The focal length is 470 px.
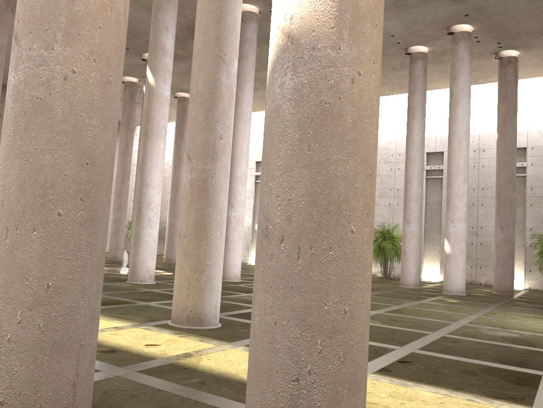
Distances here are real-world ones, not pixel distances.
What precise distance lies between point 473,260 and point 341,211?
25.0 m

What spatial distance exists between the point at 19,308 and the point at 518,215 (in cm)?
2599

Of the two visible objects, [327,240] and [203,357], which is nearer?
[327,240]

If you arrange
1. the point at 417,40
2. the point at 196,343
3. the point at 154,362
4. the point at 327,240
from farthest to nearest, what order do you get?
the point at 417,40, the point at 196,343, the point at 154,362, the point at 327,240

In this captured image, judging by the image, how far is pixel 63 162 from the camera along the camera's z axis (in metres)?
3.25

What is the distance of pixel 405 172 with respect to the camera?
20.6 metres

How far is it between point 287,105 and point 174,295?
5474mm

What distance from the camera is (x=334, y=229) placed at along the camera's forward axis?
2.87 meters

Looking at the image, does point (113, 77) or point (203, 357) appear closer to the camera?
point (113, 77)

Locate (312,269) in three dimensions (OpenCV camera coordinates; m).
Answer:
(0.25, 0.40, 2.84)

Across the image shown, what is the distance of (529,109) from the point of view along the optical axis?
24.7 metres

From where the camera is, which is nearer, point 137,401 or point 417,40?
point 137,401

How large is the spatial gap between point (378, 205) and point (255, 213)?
30.4ft

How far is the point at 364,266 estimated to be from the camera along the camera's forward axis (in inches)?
117

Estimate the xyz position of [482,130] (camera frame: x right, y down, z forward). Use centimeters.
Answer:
(1161, -401, 2584)

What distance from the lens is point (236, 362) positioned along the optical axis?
558cm

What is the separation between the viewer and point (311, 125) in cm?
293

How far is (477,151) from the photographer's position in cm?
2587

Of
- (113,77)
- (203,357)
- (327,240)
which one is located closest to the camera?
(327,240)

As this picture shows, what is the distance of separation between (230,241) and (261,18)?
30.0 feet

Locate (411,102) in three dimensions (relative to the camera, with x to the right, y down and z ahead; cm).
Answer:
(616, -446, 2066)

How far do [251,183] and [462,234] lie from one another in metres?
18.6

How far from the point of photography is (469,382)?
533 cm
